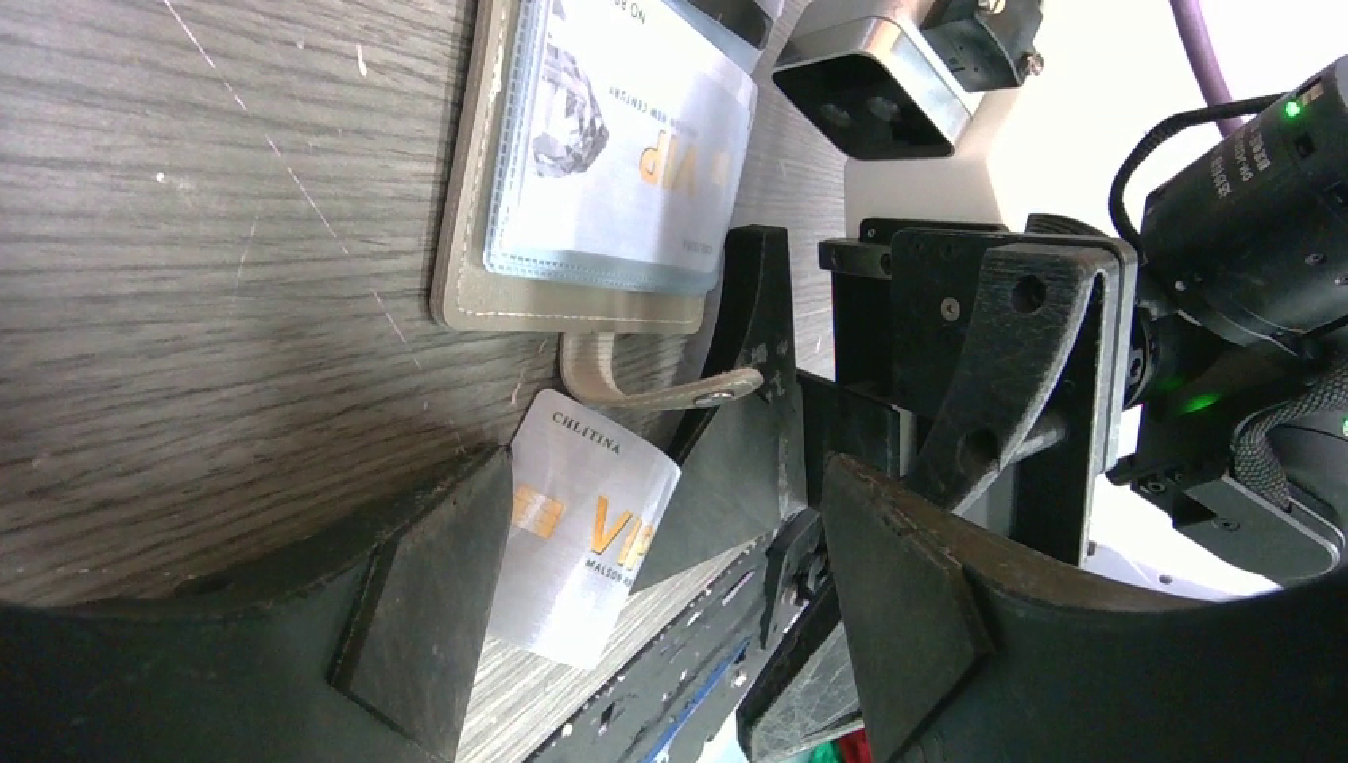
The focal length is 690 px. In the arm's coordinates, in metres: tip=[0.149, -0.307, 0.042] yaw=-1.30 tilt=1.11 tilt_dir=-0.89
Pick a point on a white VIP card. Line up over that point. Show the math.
White VIP card: pixel (596, 477)
Going straight down, the gripper lands at: (588, 444)
Gap right in the picture ~ -0.002 m
Gap up in the picture ~ -0.007 m
Picture right, in the arm's axes = (cos(yaw), sin(yaw)) = (cos(-1.30), sin(-1.30)) = (0.267, -0.964)
Picture up, in the arm's axes = (-sin(yaw), cos(yaw)) = (0.964, 0.267)
Move = gap right * picture right + gap up * picture up = -0.002 * (0.267, -0.964) + (-0.007) * (0.964, 0.267) = (-0.007, 0.000) m
New position = tip + move = (0.149, -0.307) + (-0.007, 0.000) = (0.142, -0.307) m
Length of the move = sqrt((-0.007)**2 + 0.000**2) = 0.007 m
Lined up before the move (within 0.02 m)? 0.007 < 0.02, so yes
